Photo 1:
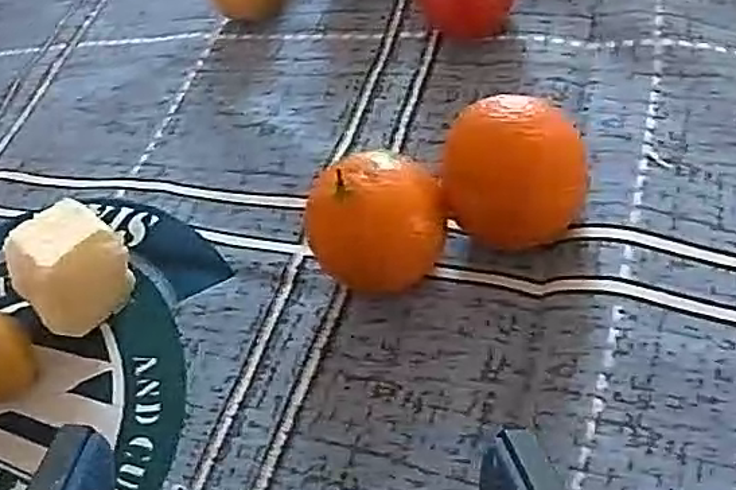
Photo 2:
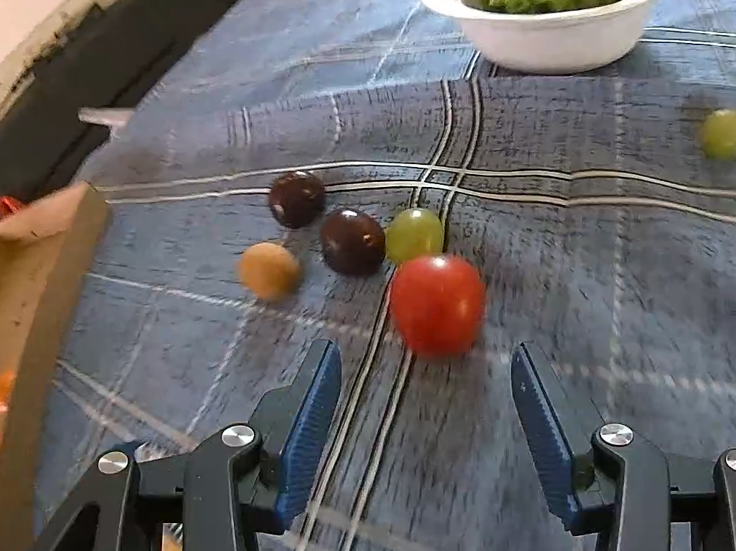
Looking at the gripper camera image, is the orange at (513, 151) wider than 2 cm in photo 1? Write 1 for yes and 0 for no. 1
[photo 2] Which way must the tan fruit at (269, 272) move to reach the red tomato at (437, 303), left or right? right
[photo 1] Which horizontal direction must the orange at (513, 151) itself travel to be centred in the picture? left
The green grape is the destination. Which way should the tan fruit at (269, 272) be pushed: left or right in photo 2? right
